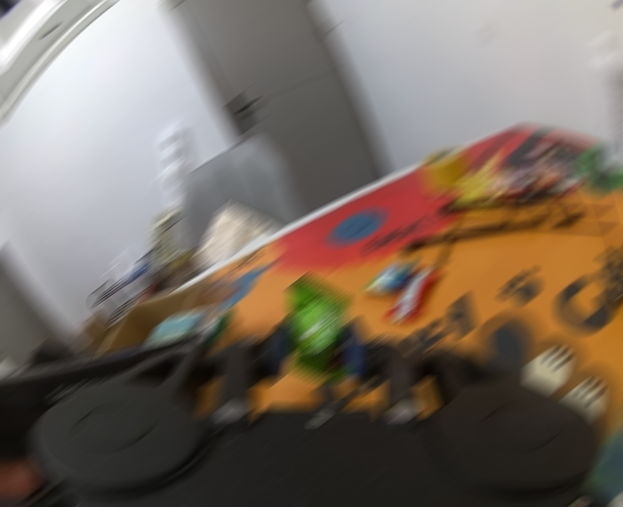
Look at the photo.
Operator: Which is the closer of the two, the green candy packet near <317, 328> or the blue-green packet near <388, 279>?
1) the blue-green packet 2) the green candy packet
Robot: 2) the green candy packet
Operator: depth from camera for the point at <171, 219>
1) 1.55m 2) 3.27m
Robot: 1) 1.55m
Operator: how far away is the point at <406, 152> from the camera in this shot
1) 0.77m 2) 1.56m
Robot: 2) 1.56m
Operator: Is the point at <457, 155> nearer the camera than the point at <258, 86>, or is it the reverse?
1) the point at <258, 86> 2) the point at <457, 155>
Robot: 2) the point at <457, 155>
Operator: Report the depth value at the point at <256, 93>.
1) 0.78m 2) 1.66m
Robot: 2) 1.66m
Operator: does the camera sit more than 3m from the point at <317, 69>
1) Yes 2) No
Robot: 2) No
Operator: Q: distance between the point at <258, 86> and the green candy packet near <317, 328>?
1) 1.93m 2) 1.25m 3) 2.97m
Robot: 1) 1.93m
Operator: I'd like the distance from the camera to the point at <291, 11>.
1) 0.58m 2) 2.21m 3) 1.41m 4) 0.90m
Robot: 3) 1.41m
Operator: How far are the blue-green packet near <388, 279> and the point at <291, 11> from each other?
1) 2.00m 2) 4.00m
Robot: 1) 2.00m
